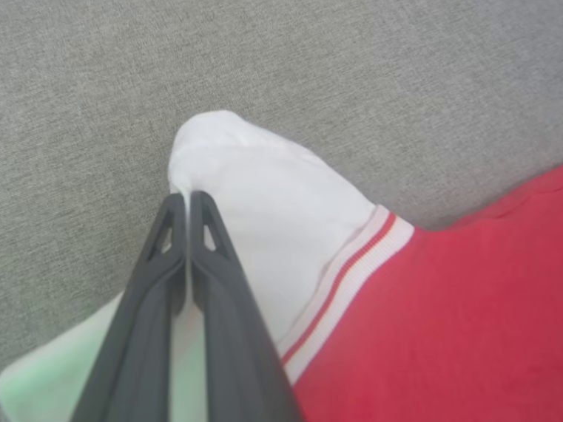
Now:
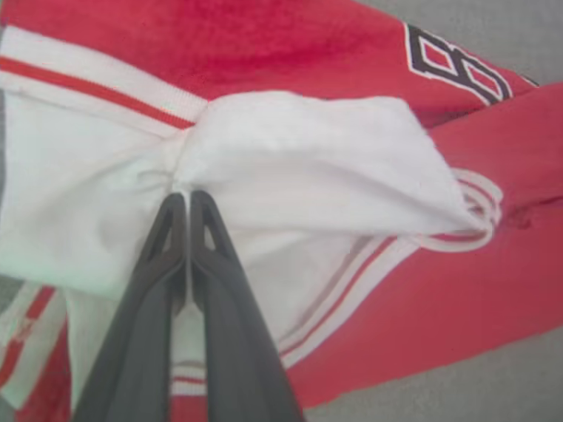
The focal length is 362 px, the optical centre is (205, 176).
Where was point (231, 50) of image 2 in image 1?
out of view
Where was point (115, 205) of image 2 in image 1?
out of view
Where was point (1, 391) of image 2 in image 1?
out of view
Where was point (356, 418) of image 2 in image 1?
out of view
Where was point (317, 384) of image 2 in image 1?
out of view
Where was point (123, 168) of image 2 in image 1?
out of view
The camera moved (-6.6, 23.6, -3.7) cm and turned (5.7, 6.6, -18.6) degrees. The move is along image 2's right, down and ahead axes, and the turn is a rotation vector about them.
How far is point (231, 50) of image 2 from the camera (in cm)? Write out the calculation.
In image 1: out of view, so can't triangulate
Depth ≈ 14.0 cm
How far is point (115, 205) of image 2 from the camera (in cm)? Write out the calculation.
In image 1: out of view, so can't triangulate
Depth ≈ 11.3 cm
